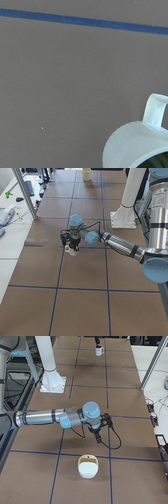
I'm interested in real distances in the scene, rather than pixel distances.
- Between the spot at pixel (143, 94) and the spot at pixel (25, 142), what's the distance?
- About 161 mm
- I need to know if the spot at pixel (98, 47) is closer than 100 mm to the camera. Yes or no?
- No
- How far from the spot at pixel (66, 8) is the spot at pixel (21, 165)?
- About 207 mm
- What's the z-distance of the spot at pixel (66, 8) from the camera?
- About 291 mm
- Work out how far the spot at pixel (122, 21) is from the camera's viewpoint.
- About 288 mm
